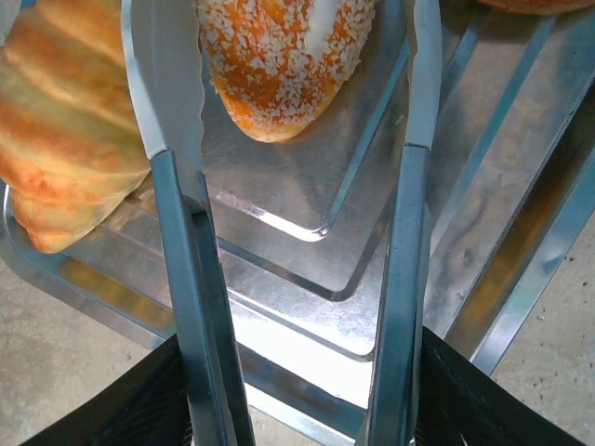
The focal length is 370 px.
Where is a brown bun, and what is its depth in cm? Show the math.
Position in the image: (282, 56)
Edge pixels: (210, 71), (353, 71)
Span in the image = 353 − 210 = 143 px
Real span ≈ 4.9 cm
Depth = focal length × real span ÷ span in the image = 370 × 4.9 ÷ 143 = 12.7 cm
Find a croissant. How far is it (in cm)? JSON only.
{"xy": [72, 158], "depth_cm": 13.9}
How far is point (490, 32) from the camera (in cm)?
13.8
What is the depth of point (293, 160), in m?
0.163
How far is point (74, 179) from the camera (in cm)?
14.3
